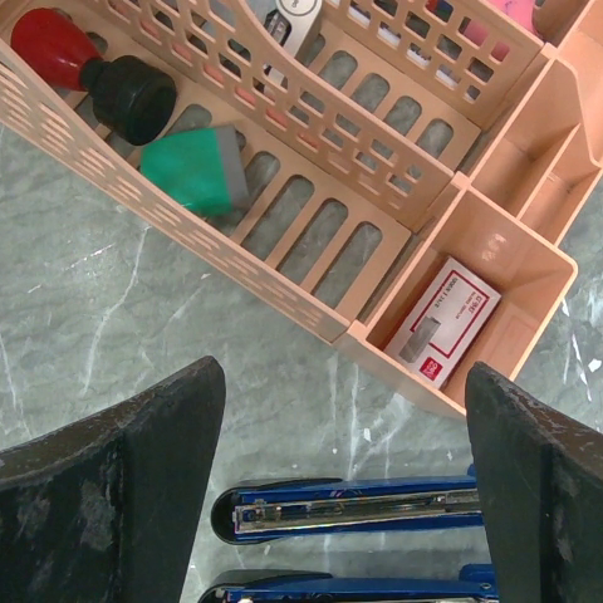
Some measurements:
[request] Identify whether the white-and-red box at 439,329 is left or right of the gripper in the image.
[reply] Right
